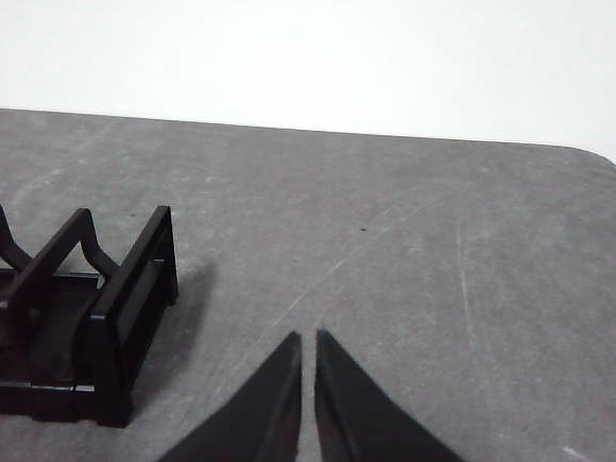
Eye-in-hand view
camera range gap the rack at (97, 330) over the spot at (337, 437) ... 14.5 cm
the spot at (240, 55) vs the spot at (62, 169) farther ... the spot at (240, 55)
dist the rack at (97, 330) to the spot at (27, 169) ... 38.7 cm
